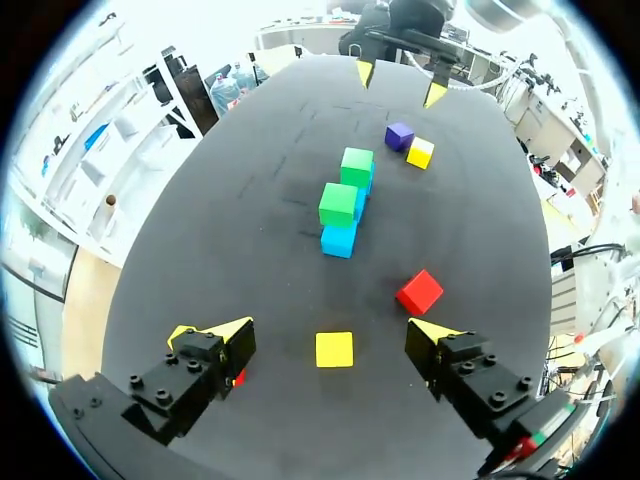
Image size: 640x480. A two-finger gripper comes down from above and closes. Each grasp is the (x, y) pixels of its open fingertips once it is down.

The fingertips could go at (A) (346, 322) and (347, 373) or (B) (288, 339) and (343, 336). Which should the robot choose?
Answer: A

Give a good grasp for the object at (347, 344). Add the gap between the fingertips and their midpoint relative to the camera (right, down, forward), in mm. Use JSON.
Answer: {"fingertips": [[307, 348], [362, 347]], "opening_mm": 52, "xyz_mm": [5, 97, 180]}

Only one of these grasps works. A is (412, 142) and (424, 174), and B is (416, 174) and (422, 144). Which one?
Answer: B

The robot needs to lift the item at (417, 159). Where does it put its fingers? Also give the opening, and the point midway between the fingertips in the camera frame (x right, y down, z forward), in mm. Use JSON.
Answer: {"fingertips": [[398, 160], [438, 166]], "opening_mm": 63, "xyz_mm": [128, -117, 265]}

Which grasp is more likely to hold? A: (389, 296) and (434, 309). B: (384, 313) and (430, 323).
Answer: A

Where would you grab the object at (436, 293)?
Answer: [[380, 308], [446, 281]]

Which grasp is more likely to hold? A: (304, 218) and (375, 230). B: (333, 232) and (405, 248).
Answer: A

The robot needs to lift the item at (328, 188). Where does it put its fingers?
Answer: [[311, 219], [367, 228]]

